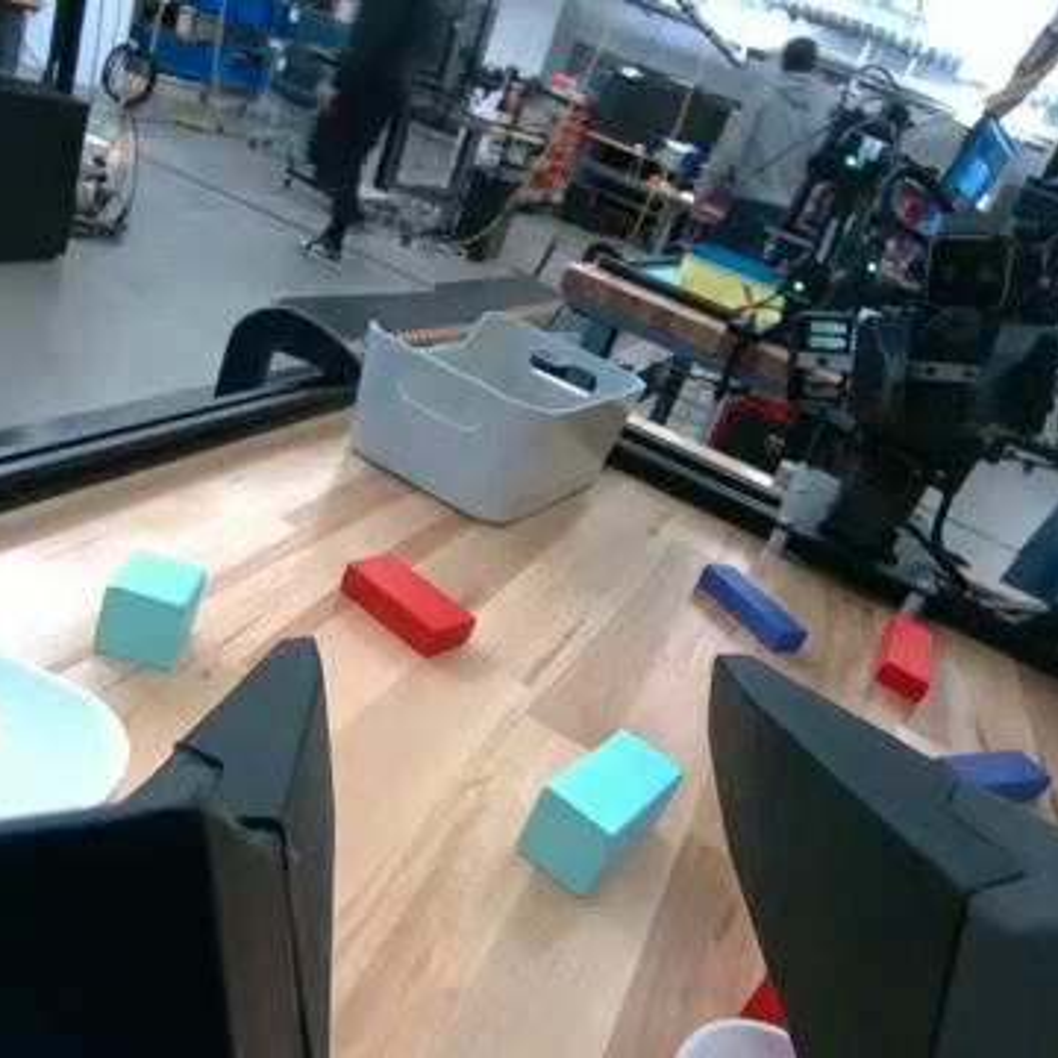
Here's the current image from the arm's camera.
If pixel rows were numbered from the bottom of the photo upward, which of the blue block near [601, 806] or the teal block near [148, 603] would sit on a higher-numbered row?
the teal block
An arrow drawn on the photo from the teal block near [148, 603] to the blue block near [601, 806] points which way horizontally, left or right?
right
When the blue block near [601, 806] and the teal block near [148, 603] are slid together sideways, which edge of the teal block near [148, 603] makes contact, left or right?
right
